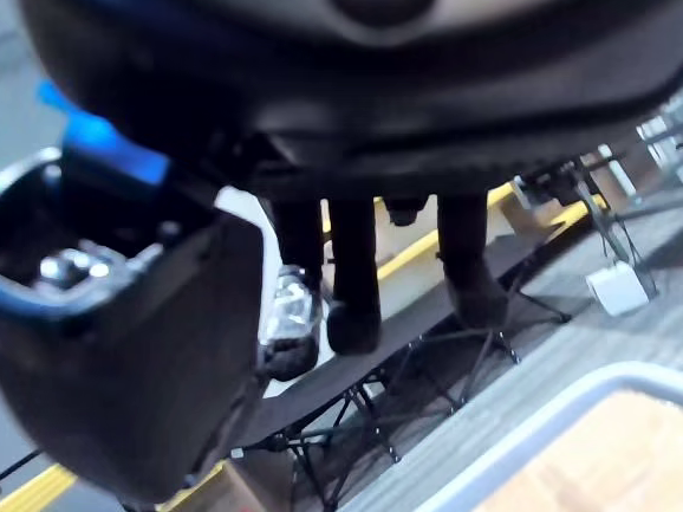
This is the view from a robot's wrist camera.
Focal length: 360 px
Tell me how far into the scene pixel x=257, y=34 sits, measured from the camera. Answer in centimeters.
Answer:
It's roughly 4.5 centimeters from the lens.
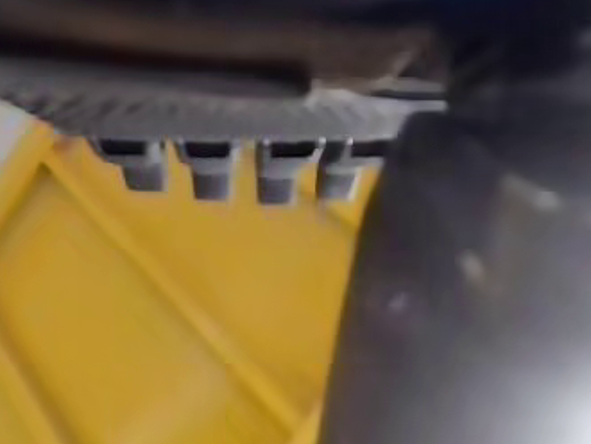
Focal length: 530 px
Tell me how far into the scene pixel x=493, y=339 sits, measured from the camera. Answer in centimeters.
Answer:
It's roughly 4.8 centimeters from the lens.
